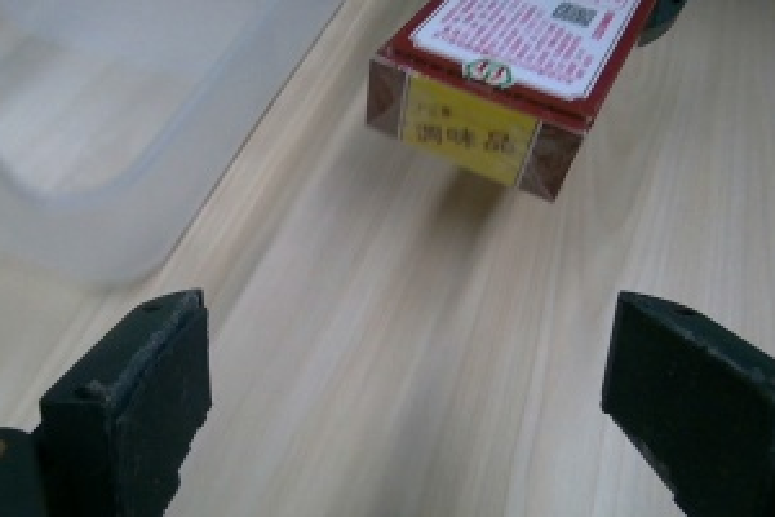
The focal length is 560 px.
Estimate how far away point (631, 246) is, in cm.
20.3
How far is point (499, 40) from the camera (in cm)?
15.2
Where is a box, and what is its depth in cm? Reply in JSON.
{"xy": [494, 73], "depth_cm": 14.5}
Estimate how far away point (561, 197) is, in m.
0.21
